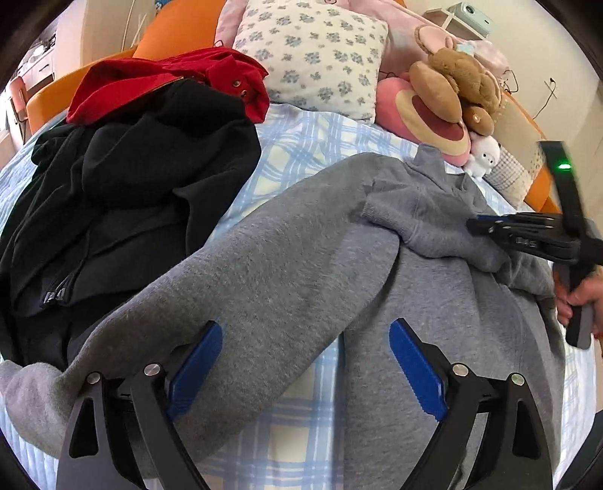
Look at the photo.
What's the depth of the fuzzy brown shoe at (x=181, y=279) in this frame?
I can't answer that: there isn't a fuzzy brown shoe in the photo.
Estimate depth: the grey zip-neck sweatshirt at (x=433, y=301).
The depth is 18.8 cm.
Could you estimate how much farther the pink cushion at (x=426, y=120) is from the camera than the surface at (x=246, y=207)?
by 23.2 cm
From the camera, how far is the blue checked blanket at (x=301, y=158)?
29.0 cm or so.
